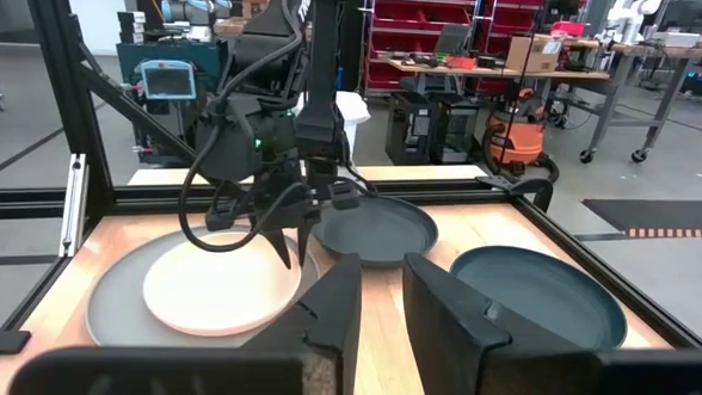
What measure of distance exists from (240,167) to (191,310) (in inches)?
6.88

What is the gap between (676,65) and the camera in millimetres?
2939

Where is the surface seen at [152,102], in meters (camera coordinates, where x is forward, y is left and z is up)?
(2.193, 1.150, 0.552)

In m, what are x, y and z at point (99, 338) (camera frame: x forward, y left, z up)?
(0.359, 0.241, -0.135)

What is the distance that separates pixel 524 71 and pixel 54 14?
2680mm

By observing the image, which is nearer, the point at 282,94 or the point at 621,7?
the point at 282,94

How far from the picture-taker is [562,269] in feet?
1.644

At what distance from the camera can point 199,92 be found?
7.515ft

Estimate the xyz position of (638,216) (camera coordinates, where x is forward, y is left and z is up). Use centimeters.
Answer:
(236.6, -174.6, -11.7)

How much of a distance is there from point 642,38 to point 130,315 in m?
3.540

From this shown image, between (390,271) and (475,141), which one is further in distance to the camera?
(475,141)

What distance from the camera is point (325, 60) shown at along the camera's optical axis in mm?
439

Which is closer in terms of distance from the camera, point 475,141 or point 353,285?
point 353,285

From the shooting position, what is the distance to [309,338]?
2.36 inches

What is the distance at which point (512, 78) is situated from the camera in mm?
2712

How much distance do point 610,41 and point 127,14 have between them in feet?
10.302

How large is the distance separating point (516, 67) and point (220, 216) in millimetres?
2661

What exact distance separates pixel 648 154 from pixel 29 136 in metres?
4.927

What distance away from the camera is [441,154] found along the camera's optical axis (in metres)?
2.772

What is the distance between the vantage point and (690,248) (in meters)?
2.084

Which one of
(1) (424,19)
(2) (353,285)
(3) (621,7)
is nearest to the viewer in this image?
(2) (353,285)

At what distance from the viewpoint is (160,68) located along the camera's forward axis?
2.013m

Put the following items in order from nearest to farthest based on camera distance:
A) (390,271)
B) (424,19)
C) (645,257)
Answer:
1. (390,271)
2. (645,257)
3. (424,19)
